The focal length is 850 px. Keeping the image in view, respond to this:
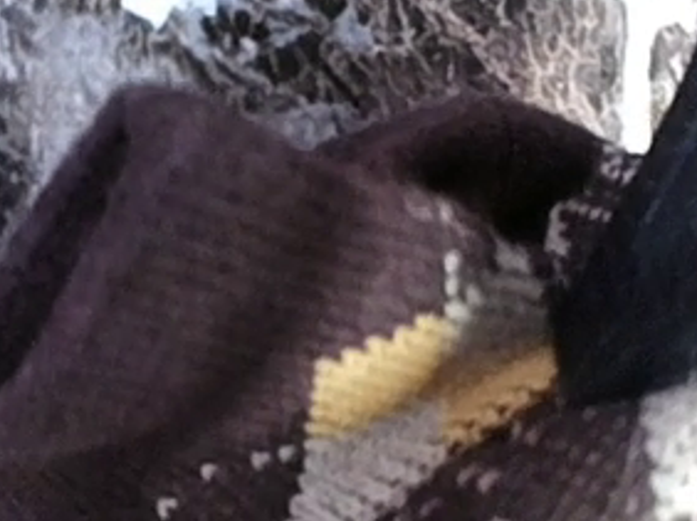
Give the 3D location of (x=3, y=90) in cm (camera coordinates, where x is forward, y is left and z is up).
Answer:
(8.2, 3.6, 1.8)

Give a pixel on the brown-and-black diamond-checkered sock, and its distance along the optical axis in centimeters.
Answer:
[322, 509], 7.5 centimeters

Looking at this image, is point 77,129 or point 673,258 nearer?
point 673,258

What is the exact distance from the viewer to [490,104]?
100 millimetres

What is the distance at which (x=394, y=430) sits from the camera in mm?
78

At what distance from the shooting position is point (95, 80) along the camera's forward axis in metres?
0.087

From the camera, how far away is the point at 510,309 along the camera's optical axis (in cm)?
7.9

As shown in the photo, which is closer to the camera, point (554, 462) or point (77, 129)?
point (554, 462)

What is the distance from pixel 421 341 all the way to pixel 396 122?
32 mm

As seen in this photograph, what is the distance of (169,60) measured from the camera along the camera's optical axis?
91mm

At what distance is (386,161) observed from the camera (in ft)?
0.304

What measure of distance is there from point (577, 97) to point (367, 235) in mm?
57

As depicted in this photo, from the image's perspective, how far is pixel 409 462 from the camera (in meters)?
0.075

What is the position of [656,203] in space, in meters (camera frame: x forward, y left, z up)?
(0.070, -0.027, 0.005)

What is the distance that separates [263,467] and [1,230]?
36 millimetres

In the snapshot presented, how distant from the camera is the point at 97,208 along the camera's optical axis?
8.1cm
